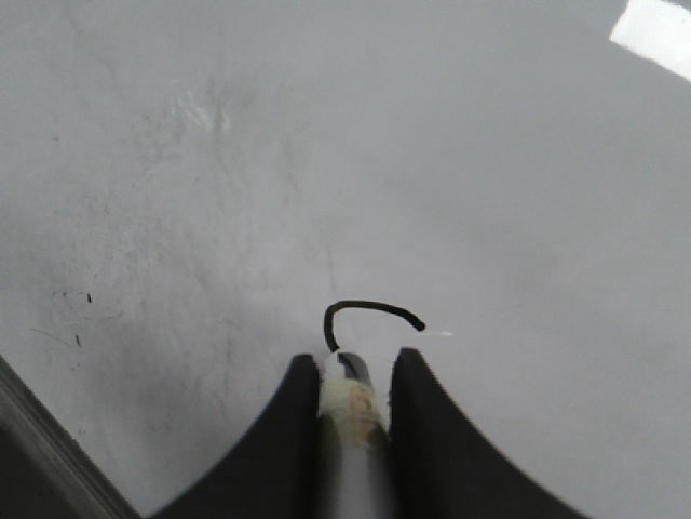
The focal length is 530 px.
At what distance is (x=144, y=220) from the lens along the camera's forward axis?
228 mm

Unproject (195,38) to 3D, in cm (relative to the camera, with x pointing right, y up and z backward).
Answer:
(-6.4, 8.8, -22.3)

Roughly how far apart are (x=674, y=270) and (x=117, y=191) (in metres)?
0.216

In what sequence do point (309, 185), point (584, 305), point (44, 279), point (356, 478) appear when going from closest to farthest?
point (356, 478) < point (584, 305) < point (309, 185) < point (44, 279)

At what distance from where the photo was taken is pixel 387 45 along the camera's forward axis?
0.654 ft

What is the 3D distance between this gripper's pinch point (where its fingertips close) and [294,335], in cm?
9.3

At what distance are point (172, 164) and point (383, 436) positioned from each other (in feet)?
0.580

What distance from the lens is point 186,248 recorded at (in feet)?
0.730

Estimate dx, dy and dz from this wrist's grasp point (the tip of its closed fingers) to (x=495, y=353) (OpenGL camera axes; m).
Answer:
(0.050, -0.005, -0.067)

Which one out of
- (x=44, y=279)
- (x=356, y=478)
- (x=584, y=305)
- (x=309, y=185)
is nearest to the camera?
(x=356, y=478)

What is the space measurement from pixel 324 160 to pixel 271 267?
0.047 m

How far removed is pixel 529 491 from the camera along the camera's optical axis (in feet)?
0.214

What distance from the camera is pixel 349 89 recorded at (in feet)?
0.668

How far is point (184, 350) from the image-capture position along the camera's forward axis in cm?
22.0

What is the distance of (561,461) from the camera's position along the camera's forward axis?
0.580 feet

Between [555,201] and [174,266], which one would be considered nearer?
[555,201]

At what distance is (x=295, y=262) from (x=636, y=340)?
0.401 ft

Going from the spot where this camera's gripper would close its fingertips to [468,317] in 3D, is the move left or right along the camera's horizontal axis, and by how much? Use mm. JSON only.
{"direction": "right", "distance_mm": 41}

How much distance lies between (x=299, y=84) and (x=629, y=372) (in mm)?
157

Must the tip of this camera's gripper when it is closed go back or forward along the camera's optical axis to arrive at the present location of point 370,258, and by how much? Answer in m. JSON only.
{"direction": "forward", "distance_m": 0.082}

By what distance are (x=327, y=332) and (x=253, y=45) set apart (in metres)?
0.119

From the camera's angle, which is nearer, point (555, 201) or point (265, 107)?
point (555, 201)

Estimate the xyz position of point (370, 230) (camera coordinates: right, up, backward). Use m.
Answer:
(0.008, 0.007, -0.199)

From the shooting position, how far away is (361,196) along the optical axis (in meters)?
0.201

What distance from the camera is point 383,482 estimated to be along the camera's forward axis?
73 mm

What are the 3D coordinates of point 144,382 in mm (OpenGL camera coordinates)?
(-87, -56, -224)
